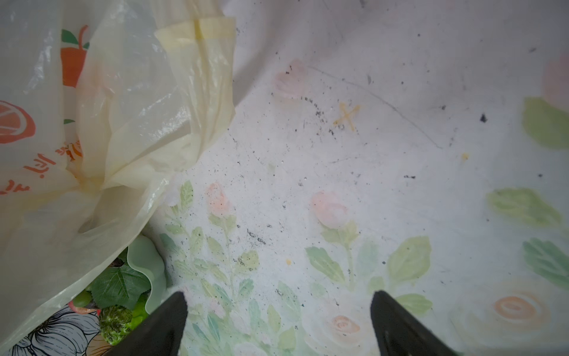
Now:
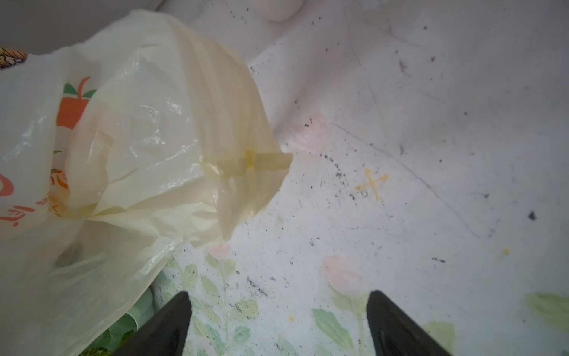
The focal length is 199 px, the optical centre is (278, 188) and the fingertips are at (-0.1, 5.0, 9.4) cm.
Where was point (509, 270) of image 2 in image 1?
[470, 173]
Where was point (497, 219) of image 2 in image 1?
[455, 128]
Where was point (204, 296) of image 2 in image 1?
[210, 256]
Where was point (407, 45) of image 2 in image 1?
out of view
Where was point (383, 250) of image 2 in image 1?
[362, 177]
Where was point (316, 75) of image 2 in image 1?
[291, 24]
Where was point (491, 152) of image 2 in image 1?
[443, 66]
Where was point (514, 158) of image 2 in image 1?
[462, 68]
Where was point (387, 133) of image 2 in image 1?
[355, 66]
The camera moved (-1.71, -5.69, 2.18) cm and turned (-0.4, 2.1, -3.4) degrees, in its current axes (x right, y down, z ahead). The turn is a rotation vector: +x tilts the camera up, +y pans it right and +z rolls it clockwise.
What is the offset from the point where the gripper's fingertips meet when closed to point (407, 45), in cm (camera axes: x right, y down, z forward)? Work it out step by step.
In image 1: out of view, so can't triangulate
Depth by eye: about 13.7 cm
Right of the camera: about 8.9 cm
Down from the camera: about -9.2 cm
Offset = (right, down, depth) - fingertips = (8.9, -9.2, 13.7) - (-0.1, 5.0, 9.4) = (9.0, -14.2, 4.3) cm
Between the fingers? no
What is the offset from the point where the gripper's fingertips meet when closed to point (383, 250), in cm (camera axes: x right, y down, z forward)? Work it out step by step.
In image 1: (362, 177)
Lens distortion: small, but non-square pixels can throw off triangulation
Depth by eye: about 17.3 cm
Right of the camera: about 9.1 cm
Down from the camera: about 5.0 cm
Offset = (right, down, depth) - fingertips = (9.1, 5.0, 17.3) - (-0.1, 5.0, 9.4) = (9.2, 0.0, 7.9) cm
Between the fingers? no
